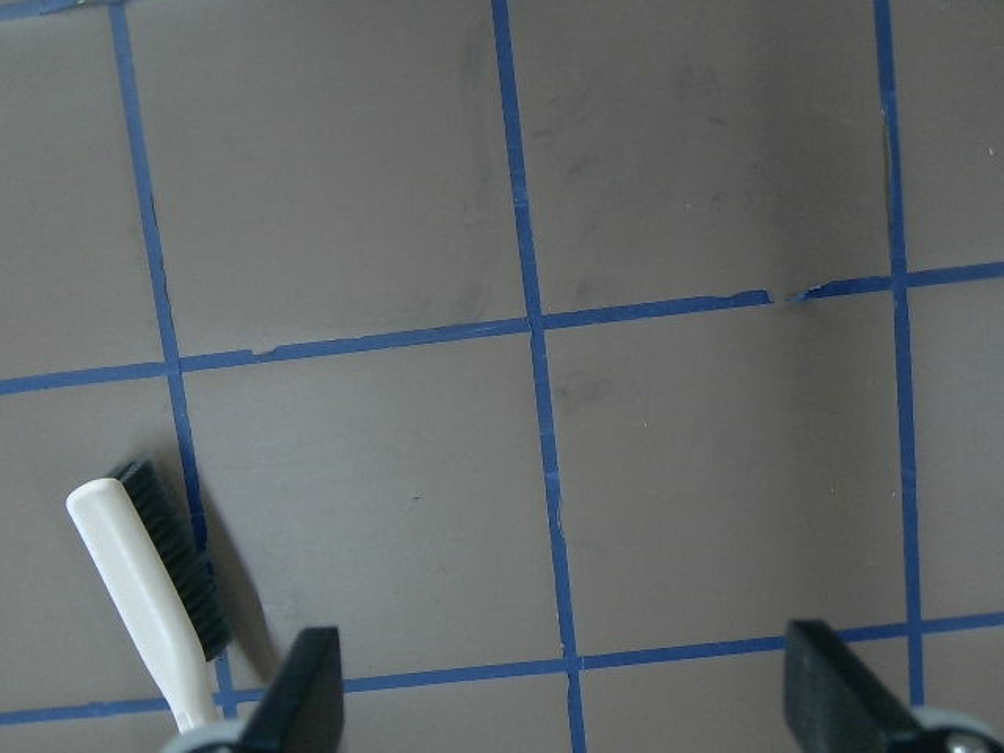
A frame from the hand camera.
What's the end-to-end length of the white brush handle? 0.170 metres
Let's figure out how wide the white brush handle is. 0.036 metres
